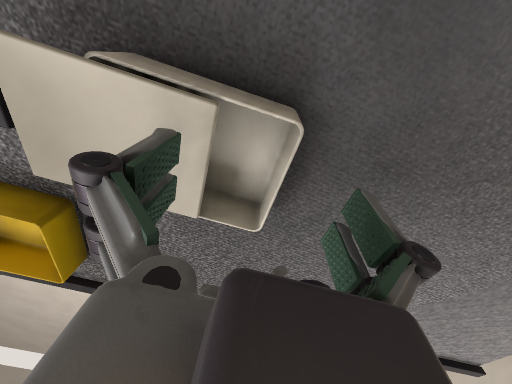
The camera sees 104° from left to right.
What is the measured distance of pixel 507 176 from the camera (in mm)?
210

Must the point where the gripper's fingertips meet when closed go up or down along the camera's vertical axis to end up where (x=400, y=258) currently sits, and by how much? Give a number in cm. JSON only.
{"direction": "down", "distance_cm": 2.6}

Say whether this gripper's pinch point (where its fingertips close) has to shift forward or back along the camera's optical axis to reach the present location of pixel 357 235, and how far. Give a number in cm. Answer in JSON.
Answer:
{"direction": "back", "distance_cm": 2.1}

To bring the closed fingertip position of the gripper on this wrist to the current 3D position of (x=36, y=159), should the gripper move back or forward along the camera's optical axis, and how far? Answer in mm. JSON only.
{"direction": "forward", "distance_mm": 34}

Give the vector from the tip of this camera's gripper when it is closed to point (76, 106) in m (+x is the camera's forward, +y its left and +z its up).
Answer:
(0.007, 0.131, 0.062)

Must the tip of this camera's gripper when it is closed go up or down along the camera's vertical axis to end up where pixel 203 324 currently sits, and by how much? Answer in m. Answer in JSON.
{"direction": "down", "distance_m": 0.025}

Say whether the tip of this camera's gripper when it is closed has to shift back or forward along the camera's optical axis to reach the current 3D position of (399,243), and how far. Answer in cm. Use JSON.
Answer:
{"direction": "back", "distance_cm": 4.5}

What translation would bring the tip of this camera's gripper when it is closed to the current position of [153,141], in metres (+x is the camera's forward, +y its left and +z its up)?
(-0.039, 0.053, 0.026)

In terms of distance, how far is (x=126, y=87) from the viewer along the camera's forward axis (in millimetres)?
134

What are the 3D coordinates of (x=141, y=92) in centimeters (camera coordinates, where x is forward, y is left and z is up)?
(13.5, 7.7, 6.7)

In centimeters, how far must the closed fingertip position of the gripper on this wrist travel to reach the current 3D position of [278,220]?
13.7

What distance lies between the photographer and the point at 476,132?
0.617 feet

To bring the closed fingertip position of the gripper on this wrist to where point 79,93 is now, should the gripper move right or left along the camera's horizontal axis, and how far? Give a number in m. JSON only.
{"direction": "left", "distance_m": 0.125}

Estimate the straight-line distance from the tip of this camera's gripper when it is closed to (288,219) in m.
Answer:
0.14

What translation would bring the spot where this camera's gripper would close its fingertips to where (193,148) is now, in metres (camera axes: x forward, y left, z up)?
(0.018, 0.052, 0.035)

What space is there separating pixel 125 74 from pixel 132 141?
1.81 inches

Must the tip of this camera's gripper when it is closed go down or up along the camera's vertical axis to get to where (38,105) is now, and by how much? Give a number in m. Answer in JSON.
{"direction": "up", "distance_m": 0.063}

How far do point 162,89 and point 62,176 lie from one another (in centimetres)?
13.1

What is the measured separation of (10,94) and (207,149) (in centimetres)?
14.1

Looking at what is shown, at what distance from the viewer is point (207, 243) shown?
300 millimetres
